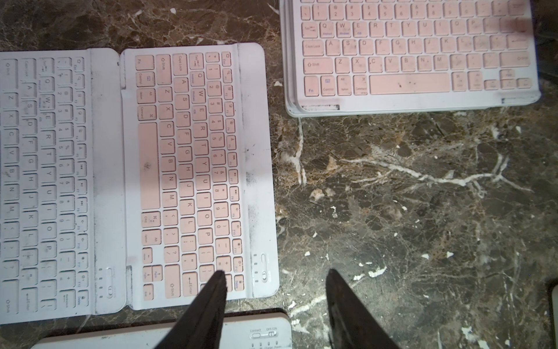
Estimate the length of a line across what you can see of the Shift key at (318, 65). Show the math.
Physical size ≈ 3.1 cm
Endpoints: (303, 65), (333, 65)
Size in pixels = 333 - 303 = 30 px
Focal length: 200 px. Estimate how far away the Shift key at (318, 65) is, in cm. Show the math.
Depth = focal length * physical size / size in pixels = 200 * 3.1 / 30 = 20.7 cm
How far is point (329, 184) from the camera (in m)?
0.214
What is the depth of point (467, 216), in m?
0.223
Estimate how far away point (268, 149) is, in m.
0.209
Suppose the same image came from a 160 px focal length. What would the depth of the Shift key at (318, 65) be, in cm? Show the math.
Depth = focal length * physical size / size in pixels = 160 * 3.1 / 30 = 16.5 cm
